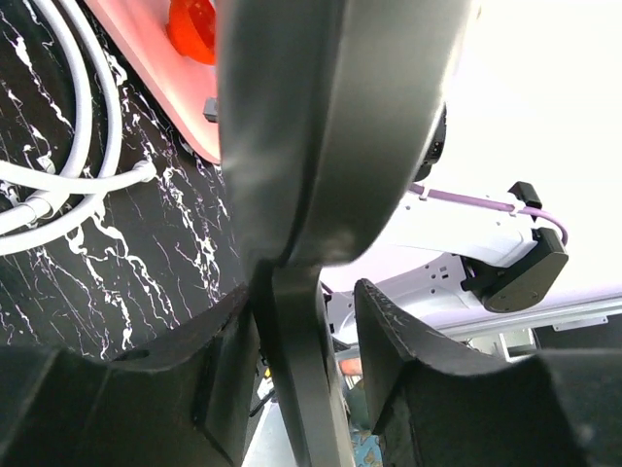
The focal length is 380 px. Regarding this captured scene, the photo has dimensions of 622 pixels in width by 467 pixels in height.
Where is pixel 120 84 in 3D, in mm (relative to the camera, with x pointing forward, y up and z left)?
(463, 189, 237)

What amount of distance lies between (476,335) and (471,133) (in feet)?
1.568

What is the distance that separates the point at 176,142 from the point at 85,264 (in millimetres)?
252

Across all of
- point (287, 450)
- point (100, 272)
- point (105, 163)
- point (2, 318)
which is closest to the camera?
point (2, 318)

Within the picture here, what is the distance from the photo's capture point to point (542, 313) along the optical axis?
0.849 meters

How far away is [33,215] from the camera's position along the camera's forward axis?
29.7 cm

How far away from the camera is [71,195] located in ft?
1.170

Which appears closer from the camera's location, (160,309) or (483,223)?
(483,223)

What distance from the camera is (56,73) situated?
1.241 feet

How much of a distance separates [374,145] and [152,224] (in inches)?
17.17

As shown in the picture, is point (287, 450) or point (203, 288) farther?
point (287, 450)

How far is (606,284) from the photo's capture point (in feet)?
2.687

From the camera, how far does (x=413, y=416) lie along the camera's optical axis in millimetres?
72

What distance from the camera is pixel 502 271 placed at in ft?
1.304

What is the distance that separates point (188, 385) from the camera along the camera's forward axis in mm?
68

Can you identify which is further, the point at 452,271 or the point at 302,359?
the point at 452,271

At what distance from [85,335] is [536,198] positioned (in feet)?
1.475

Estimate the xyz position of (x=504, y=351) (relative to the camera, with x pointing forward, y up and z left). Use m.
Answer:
(1.018, -0.310, -0.521)

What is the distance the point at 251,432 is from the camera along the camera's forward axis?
1.726 ft

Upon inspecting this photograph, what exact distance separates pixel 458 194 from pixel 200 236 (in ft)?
1.163

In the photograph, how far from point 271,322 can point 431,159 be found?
21.7 centimetres

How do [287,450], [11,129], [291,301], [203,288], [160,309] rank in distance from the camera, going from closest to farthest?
[291,301] → [11,129] → [160,309] → [203,288] → [287,450]

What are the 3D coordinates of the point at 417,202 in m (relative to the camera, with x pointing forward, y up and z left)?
(0.333, 0.030, -0.092)
